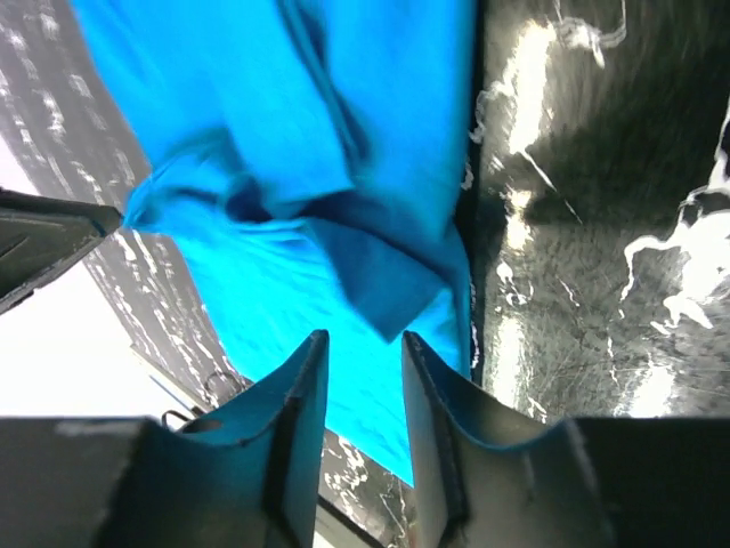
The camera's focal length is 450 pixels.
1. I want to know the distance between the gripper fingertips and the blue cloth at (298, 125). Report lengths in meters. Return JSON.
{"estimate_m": 0.078}
